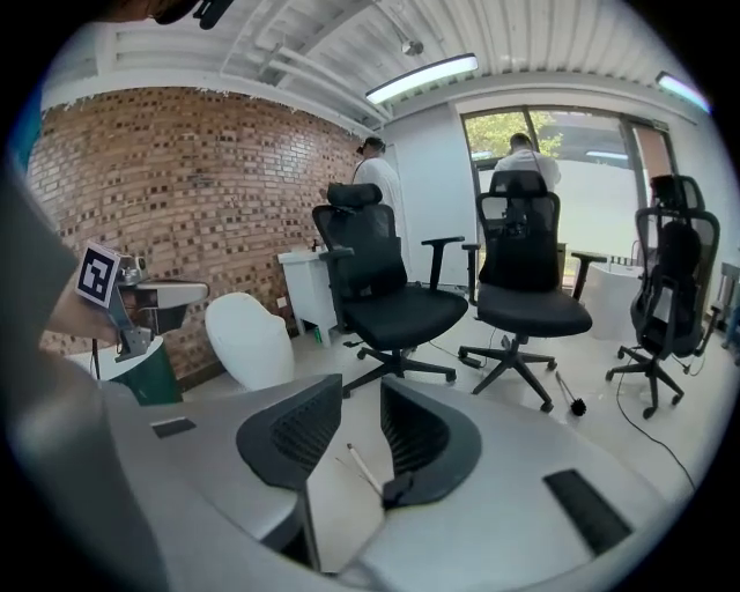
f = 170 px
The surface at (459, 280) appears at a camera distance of 240.1 cm.
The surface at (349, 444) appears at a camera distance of 63.2 cm.
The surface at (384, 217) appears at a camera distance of 109.7 cm.
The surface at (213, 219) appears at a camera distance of 104.7 cm.
